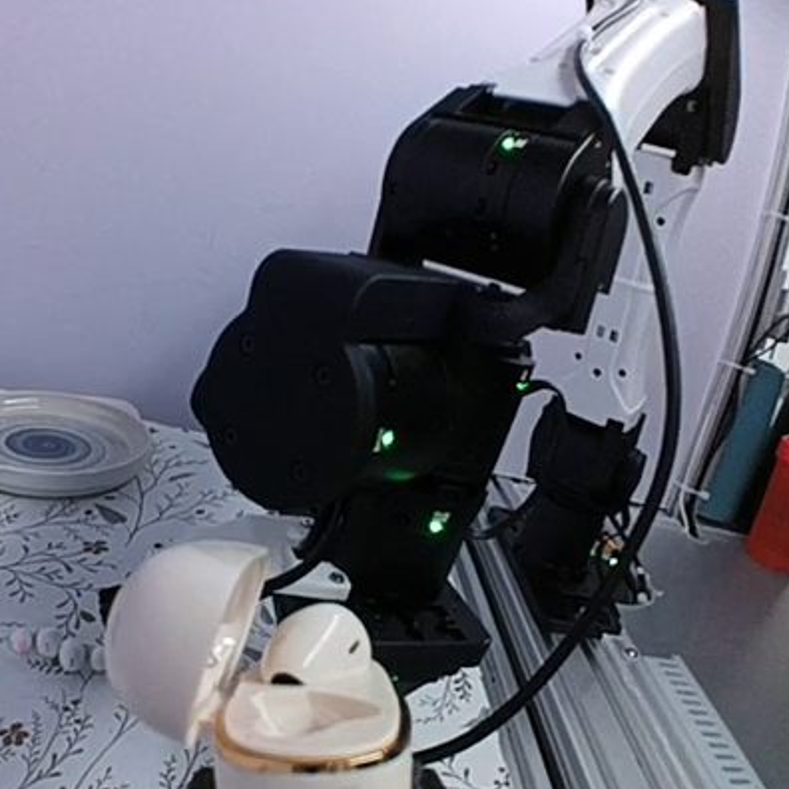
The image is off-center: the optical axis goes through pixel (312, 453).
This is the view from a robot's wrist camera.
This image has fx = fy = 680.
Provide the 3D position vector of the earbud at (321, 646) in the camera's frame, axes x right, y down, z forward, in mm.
1, 25, 85
